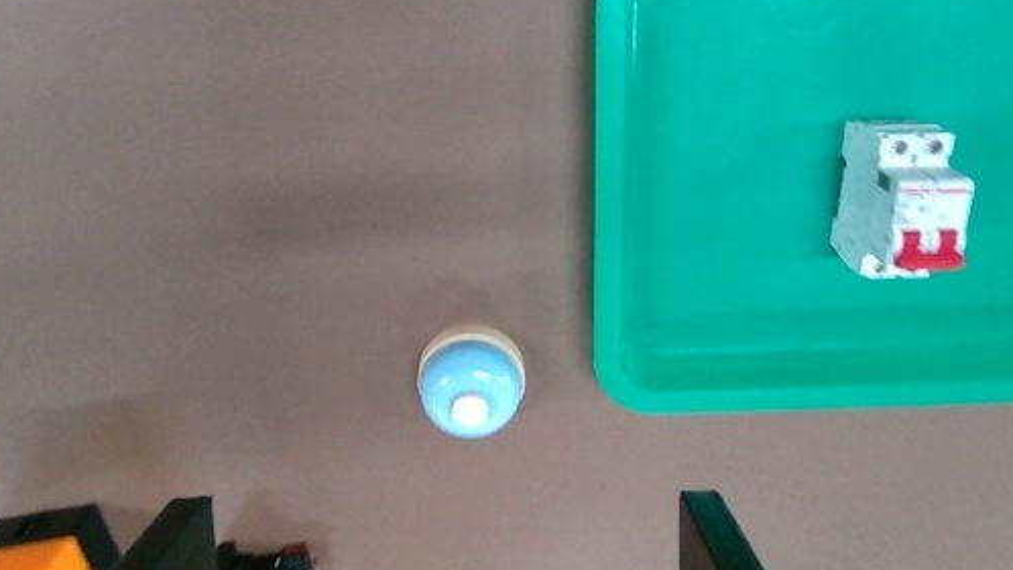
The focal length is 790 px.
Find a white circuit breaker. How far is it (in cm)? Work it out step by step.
Location: (904, 202)
Edge pixels: (840, 193), (969, 209)
Apparent size = sqrt((969 - 840)**2 + (209 - 193)**2) = 130 px
Physical size ~ 6.4 cm
Distance from the camera = focal length * physical size / apparent size = 790 * 6.4 / 130 = 38.9 cm
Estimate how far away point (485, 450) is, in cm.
50.0
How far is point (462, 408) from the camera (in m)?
0.447
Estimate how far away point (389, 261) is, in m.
0.453
